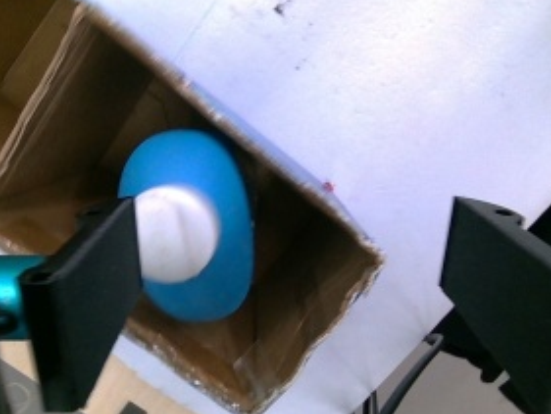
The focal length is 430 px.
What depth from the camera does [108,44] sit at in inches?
7.32

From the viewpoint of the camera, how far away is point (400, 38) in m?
0.315

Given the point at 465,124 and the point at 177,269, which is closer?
the point at 177,269

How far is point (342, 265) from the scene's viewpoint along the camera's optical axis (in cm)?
20.9

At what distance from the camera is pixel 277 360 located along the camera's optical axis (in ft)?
0.665

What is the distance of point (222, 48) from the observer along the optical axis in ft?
1.022

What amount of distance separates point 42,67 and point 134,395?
28.0 centimetres

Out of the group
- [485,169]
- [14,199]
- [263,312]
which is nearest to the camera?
[14,199]

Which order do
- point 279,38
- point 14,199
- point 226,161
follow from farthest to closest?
point 279,38 → point 14,199 → point 226,161

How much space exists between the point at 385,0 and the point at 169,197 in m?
0.251

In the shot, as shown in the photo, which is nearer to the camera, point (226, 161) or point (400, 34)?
point (226, 161)

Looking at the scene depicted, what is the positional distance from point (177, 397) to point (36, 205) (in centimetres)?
23.6

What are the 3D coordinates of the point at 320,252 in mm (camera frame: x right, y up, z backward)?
(27, -27, -257)

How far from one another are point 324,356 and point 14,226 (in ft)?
0.875

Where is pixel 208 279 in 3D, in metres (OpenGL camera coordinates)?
(-0.025, -0.028, -0.160)

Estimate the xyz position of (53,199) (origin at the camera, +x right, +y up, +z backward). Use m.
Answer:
(-0.118, 0.004, -0.220)

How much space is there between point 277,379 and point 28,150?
0.146 metres

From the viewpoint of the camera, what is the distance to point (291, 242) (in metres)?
0.336

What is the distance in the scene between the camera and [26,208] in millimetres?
195

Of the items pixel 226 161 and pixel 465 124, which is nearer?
pixel 226 161

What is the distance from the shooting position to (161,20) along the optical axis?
0.306m

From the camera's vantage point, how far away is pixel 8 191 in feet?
0.600

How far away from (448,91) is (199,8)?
0.632 ft
